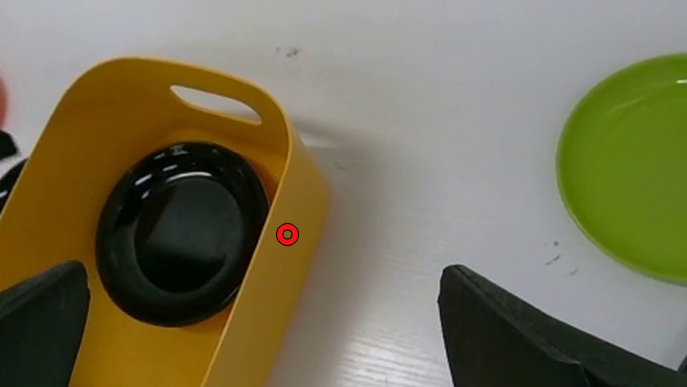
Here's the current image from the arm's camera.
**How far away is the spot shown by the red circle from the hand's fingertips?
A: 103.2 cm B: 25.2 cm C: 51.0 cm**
B

